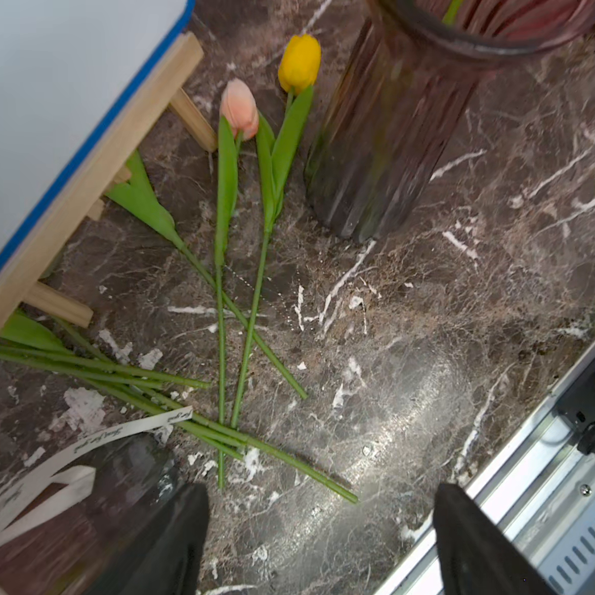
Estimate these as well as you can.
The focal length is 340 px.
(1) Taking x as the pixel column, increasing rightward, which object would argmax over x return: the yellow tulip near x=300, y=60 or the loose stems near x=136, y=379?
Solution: the yellow tulip
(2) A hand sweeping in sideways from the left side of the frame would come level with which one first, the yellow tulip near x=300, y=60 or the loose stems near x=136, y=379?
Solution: the loose stems
